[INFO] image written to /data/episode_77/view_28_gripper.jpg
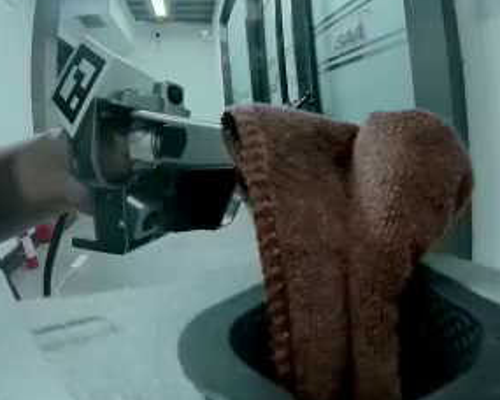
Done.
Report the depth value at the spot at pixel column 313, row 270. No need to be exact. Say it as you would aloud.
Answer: Eight centimetres
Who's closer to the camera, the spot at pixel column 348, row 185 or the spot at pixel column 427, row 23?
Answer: The spot at pixel column 348, row 185
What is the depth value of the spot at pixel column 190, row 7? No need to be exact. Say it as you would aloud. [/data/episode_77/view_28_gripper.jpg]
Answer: Four hundred seventy-three centimetres
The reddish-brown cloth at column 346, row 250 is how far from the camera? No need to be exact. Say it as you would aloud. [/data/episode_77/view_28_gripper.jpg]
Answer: Eight centimetres
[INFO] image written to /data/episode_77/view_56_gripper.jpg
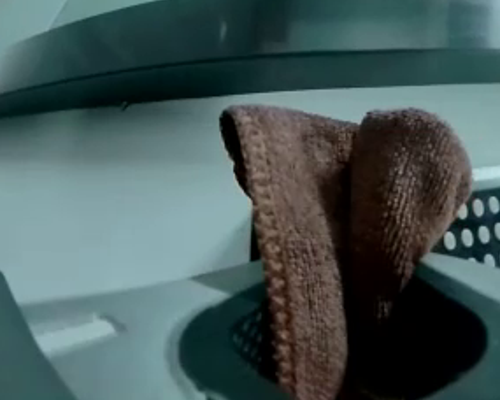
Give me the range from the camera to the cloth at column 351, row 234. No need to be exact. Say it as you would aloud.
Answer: Eight centimetres
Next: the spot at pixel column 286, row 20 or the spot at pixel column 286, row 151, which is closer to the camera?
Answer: The spot at pixel column 286, row 151
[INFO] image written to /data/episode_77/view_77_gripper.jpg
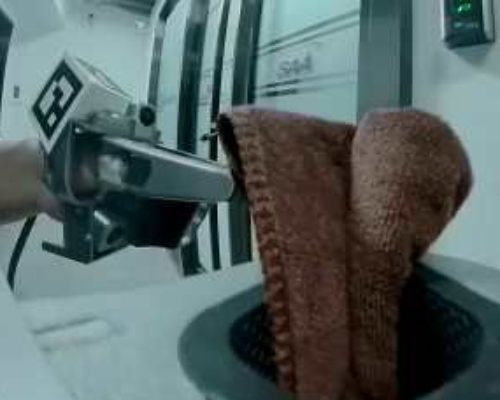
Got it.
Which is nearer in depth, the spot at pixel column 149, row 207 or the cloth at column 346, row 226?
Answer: The cloth at column 346, row 226
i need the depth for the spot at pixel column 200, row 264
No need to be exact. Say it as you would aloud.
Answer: Two hundred seven centimetres
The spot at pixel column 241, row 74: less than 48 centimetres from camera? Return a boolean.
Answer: False
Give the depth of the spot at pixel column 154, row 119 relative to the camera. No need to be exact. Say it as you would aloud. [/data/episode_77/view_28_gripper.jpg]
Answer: Eighteen centimetres
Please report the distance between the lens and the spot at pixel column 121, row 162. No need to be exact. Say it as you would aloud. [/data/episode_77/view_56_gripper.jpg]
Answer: Twenty-one centimetres
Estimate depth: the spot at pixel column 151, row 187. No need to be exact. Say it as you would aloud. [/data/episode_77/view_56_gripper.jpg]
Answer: Twenty centimetres
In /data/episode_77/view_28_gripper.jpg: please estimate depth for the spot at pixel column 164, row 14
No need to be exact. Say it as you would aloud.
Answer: Four hundred eighty-four centimetres
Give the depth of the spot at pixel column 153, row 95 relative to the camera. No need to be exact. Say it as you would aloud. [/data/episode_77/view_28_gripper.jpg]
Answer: Twenty-two centimetres
